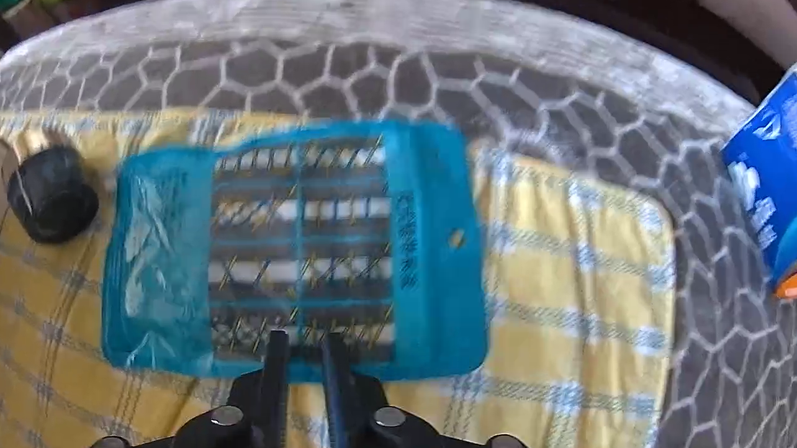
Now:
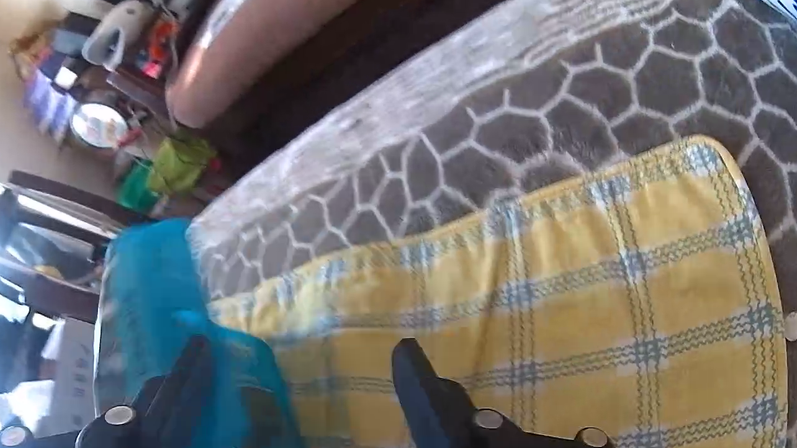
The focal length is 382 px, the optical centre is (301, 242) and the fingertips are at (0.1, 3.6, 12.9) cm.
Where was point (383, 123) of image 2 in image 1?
[380, 20]
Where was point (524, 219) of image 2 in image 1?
[513, 175]
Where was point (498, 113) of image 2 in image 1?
[504, 81]
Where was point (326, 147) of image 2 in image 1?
[301, 8]
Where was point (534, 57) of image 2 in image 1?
[550, 61]
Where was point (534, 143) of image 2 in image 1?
[530, 122]
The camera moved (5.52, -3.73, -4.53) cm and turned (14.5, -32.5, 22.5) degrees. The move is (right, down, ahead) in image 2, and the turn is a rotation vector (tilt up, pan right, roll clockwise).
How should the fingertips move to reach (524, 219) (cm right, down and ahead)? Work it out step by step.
In image 1: (513, 175)
Lens distortion: large, but it mostly cancels out here
With the camera's turn undone = (513, 175) rotated by (-14.5, 32.5, -22.5) degrees = (888, 74)
Shift in x = 888 - 524 = 364 px
Pixels from centre = 888 - 301 = 587 px
Depth = (focal length * move right - pixels from centre * move ahead) / shift = (382 * 5.52 - 587 * (-4.53)) / 364 = (2108.64 - (-2659.11)) / 364 = 4767.75 / 364 = 13.1 cm
Right of the camera ~ 8.7 cm
Down from the camera ~ -0.9 cm
From the fingertips = (right, down, depth) - fingertips = (8.7, -0.9, 13.1) - (0.1, 3.6, 12.9) = (8.6, -4.5, 0.2) cm
Would closing now pinch that exact spot? no
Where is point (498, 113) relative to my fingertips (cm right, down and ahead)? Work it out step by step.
In image 1: (504, 81)
Lens distortion: large, but it mostly cancels out here
With the camera's turn undone = (504, 81) rotated by (-14.5, 32.5, -22.5) degrees = (761, -17)
Shift in x = 761 - 498 = 263 px
Pixels from centre = 761 - 301 = 460 px
Depth = (focal length * move right - pixels from centre * move ahead) / shift = (382 * 5.52 - 460 * (-4.53)) / 263 = (2108.64 - (-2083.8)) / 263 = 4192.44 / 263 = 15.9 cm
Right of the camera ~ 9.5 cm
Down from the camera ~ -6.2 cm
From the fingertips = (right, down, depth) - fingertips = (9.5, -6.2, 15.9) - (0.1, 3.6, 12.9) = (9.4, -9.8, 3.0) cm
Would closing now pinch that exact spot? no
